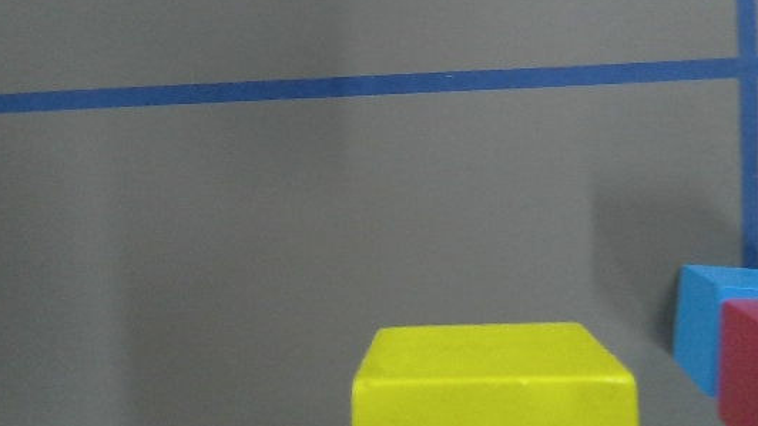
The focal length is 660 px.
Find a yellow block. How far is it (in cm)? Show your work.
Location: (455, 402)
Edges: (352, 402), (636, 402)
Apparent size = 636 − 352 = 284 px
Actual size ≈ 5.1 cm
Distance from the camera = focal length × actual size / apparent size = 660 × 5.1 / 284 = 11.9 cm
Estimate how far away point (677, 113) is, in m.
0.328
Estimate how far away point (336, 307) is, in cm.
33.3
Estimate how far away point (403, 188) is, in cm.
33.2
